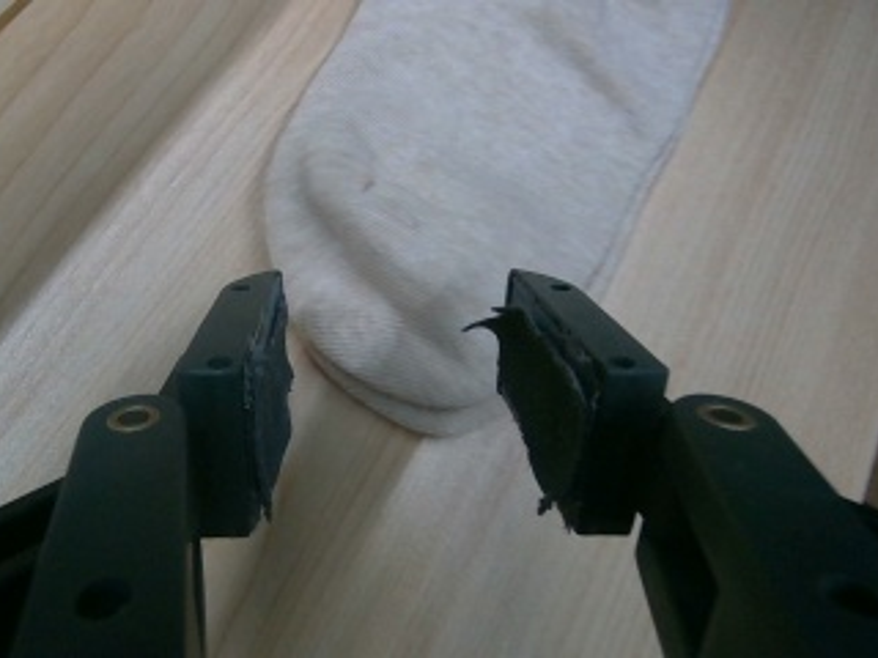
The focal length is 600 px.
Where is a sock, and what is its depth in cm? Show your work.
Location: (484, 127)
Endpoints: (307, 93), (623, 240)
Span in pixels = √((623 − 307)² + (240 − 93)²) = 349 px
True span ≈ 8.6 cm
Distance from the camera = focal length × true span ÷ span in pixels = 600 × 8.6 ÷ 349 = 14.8 cm
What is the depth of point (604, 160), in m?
0.154
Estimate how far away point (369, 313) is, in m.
0.129
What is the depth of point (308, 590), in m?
0.115
